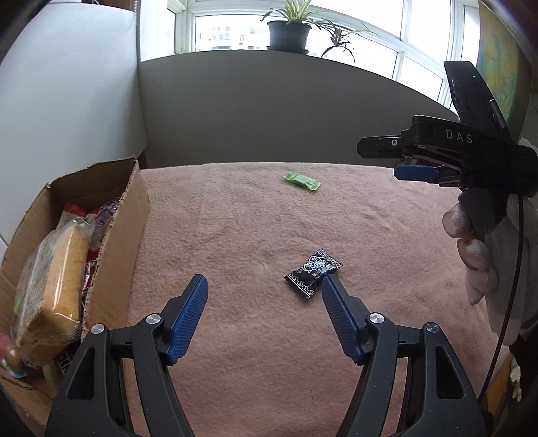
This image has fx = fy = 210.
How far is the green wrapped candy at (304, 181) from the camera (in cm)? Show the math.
Actual span ≈ 5.0 cm
Endpoints: (285, 174), (319, 187)
Span in pixels = √((319 − 285)² + (187 − 174)²) = 36 px
Distance from the camera = focal length × actual span ÷ span in pixels = 210 × 5.0 ÷ 36 = 29.2 cm
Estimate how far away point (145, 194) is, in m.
0.205
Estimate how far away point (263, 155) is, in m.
0.768
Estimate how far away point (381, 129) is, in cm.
72.6
